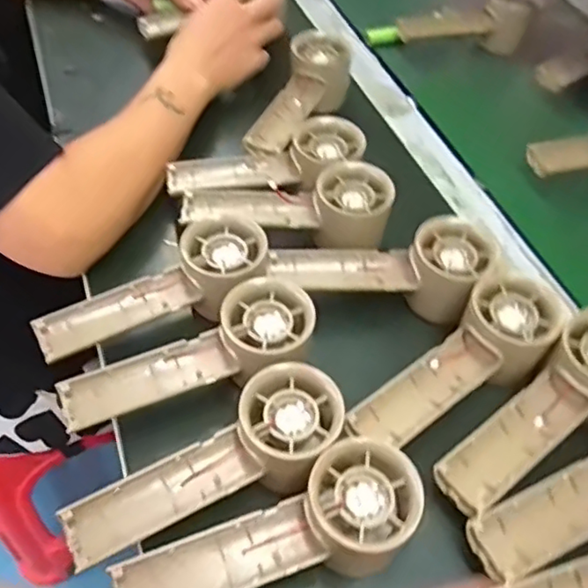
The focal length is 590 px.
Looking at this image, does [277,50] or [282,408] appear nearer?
[282,408]

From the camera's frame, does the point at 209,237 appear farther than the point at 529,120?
No

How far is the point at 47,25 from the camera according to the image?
663mm

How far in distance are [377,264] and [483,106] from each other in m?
0.336

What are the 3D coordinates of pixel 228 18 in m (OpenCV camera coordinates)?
(-0.060, -0.255, 0.546)

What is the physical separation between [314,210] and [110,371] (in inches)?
7.34

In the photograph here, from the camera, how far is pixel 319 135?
19.20 inches

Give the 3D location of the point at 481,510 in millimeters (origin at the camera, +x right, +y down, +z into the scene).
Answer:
(101, 117, 319)

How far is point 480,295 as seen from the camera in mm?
382

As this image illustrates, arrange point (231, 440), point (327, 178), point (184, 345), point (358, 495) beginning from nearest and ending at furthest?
1. point (358, 495)
2. point (231, 440)
3. point (184, 345)
4. point (327, 178)

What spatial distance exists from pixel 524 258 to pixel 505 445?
7.29 inches

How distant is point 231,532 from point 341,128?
0.319 metres

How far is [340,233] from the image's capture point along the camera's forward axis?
0.441 metres

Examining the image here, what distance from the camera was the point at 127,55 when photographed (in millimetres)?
642

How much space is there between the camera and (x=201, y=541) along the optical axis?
30.2 centimetres

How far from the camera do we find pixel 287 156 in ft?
1.616

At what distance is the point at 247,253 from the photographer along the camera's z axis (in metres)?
0.403

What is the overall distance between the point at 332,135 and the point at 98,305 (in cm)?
23.2

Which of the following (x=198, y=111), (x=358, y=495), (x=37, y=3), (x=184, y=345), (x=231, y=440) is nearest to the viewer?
(x=358, y=495)

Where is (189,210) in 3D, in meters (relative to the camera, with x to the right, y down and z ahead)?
(-0.080, -0.064, 0.456)

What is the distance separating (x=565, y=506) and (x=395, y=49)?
52.4cm

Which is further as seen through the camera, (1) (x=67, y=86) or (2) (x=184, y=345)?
(1) (x=67, y=86)

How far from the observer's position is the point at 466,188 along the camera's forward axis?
523 millimetres
